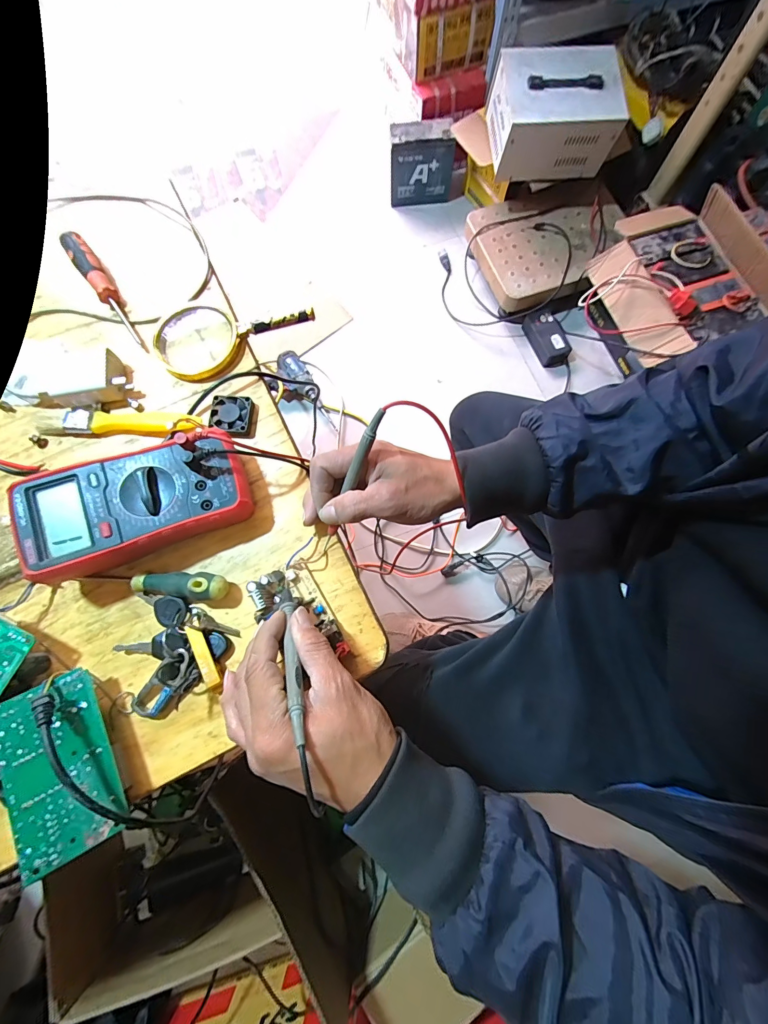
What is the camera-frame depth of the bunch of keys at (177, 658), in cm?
32.1
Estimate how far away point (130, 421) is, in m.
0.372
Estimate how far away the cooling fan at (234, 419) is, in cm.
38.8
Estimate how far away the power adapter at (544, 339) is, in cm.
102.8
